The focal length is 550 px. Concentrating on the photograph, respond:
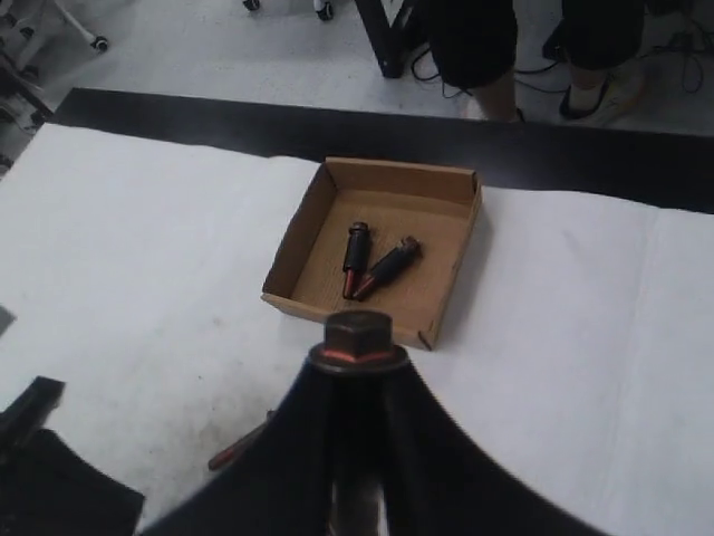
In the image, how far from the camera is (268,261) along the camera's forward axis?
21.42 inches

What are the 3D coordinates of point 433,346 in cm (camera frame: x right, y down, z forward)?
(6.0, 8.2, 43.4)

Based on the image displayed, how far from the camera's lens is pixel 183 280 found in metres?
0.569

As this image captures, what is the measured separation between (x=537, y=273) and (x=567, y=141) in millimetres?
134

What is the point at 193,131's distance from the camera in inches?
27.05

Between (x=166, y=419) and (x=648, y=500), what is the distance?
38.3cm

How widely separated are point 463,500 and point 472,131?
50.2cm

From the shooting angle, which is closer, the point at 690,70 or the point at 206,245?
the point at 206,245

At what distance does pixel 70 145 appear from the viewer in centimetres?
75.9

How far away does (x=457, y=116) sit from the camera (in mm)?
1483

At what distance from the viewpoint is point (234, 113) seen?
2.221 ft

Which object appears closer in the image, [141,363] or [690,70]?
[141,363]

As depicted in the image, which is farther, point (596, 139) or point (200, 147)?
point (200, 147)

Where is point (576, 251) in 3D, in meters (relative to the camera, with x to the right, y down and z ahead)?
(0.176, 0.007, 0.441)

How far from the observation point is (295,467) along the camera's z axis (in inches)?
2.95

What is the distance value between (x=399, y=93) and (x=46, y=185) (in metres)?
1.083

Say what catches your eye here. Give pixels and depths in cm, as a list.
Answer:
- cardboard box [302,233]: 51.9 cm
- bolt [357,338]: 10.6 cm

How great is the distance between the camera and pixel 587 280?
428 millimetres
